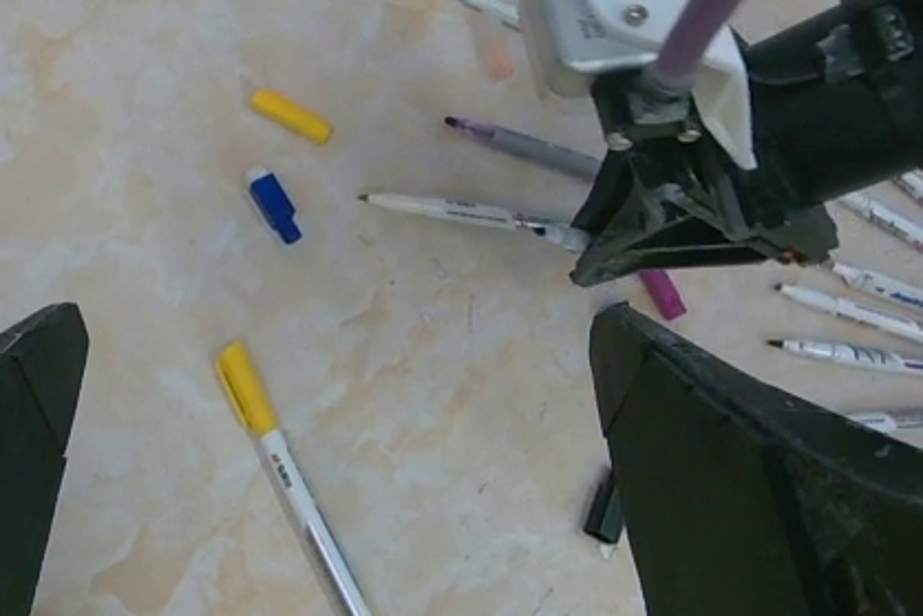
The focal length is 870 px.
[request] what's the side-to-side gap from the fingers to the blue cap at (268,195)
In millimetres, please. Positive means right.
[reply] -34
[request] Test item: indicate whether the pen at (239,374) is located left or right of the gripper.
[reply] left
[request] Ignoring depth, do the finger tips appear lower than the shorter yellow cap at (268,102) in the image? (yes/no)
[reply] yes
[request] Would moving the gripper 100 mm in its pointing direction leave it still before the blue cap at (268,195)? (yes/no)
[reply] yes
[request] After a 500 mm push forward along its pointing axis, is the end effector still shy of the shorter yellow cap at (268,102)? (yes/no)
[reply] no
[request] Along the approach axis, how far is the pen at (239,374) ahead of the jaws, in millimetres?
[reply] 108
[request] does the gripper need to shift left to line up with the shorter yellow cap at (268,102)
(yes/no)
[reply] yes
